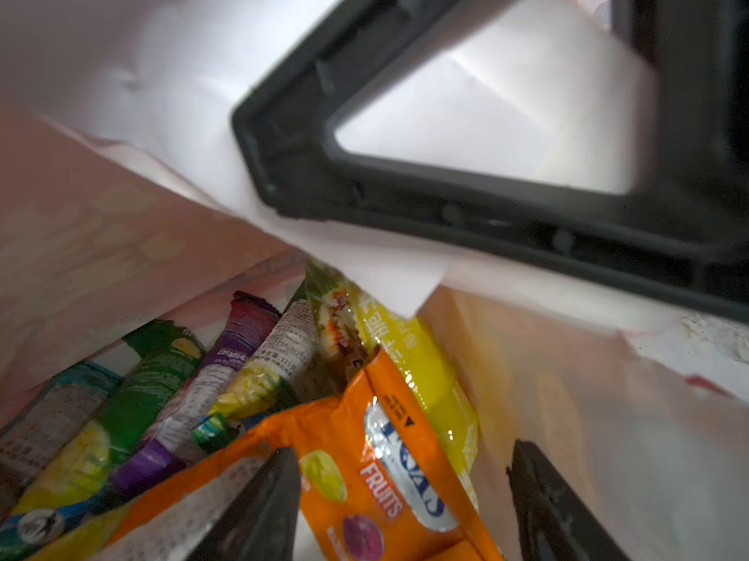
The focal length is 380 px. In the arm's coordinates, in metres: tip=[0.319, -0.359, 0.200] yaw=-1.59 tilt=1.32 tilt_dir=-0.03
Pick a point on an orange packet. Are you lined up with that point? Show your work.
Orange packet: pixel (386, 510)
Where the gripper would land if lowered straight down: (402, 504)
Offset right in the image ≈ -0.004 m
Offset up in the image ≈ 0.000 m
Image right, in the arm's axes = (cos(yaw), sin(yaw)) = (cos(-1.59), sin(-1.59)) = (-0.019, -1.000)
Image up, in the arm's axes = (-sin(yaw), cos(yaw)) = (1.000, -0.019)
Move = offset right · image right + offset up · image up = -0.004 · (-0.019, -1.000) + 0.000 · (1.000, -0.019) = (0.000, 0.004) m
Target = tip + move = (0.319, -0.359) + (0.000, 0.004) = (0.319, -0.355) m
Distance to move = √(0.000² + 0.004²) = 0.004 m
Lined up (within 0.02 m)? 0.004 < 0.02, so yes
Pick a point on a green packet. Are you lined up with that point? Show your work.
Green packet: pixel (63, 494)
Where the gripper would land if lowered straight down: (402, 504)
Offset right in the image ≈ -0.113 m
Offset up in the image ≈ 0.011 m
Image right, in the arm's axes = (cos(yaw), sin(yaw)) = (cos(-1.59), sin(-1.59)) = (-0.019, -1.000)
Image up, in the arm's axes = (-sin(yaw), cos(yaw)) = (1.000, -0.019)
Move = offset right · image right + offset up · image up = -0.113 · (-0.019, -1.000) + 0.011 · (1.000, -0.019) = (0.013, 0.113) m
Target = tip + move = (0.319, -0.359) + (0.013, 0.113) = (0.332, -0.246) m
Distance to move = √(0.013² + 0.113²) = 0.114 m
Lined up (within 0.02 m)? 0.114 ≥ 0.02, so no
